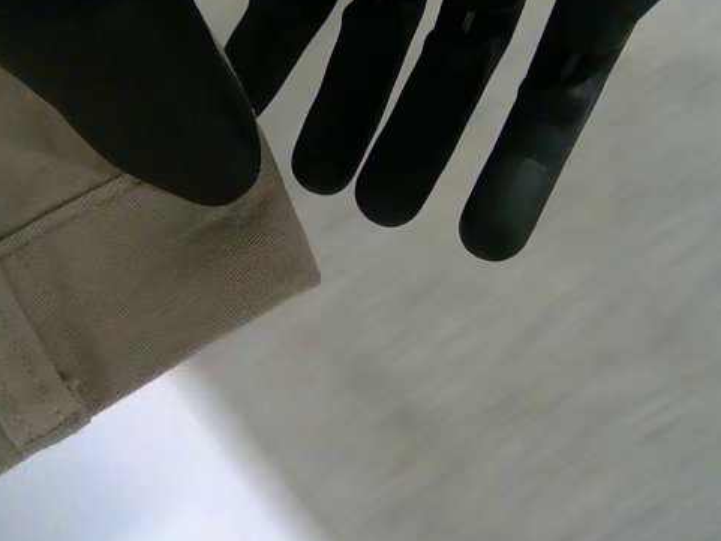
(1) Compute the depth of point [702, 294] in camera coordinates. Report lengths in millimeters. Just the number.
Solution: 555
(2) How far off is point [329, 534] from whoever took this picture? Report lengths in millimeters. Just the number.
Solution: 625
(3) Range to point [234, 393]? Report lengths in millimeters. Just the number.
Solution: 629
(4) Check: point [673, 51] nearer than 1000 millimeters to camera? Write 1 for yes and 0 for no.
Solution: 1
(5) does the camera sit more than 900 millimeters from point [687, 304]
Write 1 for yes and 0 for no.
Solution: 0
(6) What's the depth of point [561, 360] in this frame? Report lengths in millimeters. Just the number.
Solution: 577
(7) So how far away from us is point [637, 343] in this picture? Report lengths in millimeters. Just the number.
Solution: 567
